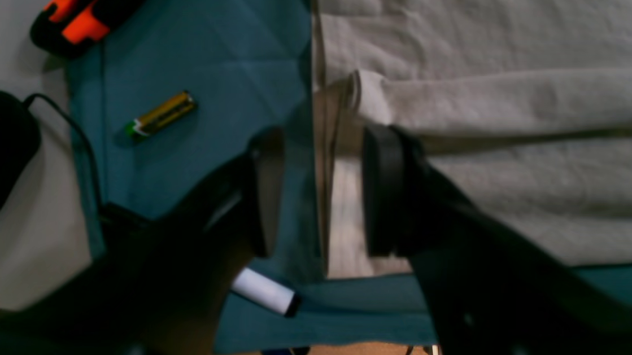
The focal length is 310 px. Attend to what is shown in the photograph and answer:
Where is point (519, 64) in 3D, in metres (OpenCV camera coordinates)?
(0.131, -0.073, 0.189)

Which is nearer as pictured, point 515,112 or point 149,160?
point 515,112

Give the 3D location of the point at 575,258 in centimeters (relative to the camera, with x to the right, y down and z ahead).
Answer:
(16.4, 5.1, 18.3)

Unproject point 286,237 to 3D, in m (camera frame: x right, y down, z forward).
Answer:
(-0.020, 0.041, 0.213)

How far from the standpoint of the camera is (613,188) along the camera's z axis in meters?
0.181

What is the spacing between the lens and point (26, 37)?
0.789 feet

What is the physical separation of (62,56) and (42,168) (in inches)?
3.31

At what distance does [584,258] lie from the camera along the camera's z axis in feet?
0.599

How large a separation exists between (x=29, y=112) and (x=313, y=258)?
23.5 cm

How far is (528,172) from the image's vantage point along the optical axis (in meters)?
0.188

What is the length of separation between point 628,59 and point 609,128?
4.6cm

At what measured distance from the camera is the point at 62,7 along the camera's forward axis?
0.214 meters

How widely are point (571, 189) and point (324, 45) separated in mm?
185

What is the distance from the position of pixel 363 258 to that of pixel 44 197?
0.240 metres

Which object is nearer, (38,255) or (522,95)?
(522,95)

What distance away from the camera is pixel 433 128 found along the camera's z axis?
180 mm

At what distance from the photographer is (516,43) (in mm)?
189

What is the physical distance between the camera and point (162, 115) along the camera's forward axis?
215 millimetres

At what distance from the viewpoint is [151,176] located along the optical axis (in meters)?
0.226

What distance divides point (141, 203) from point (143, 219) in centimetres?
1.6
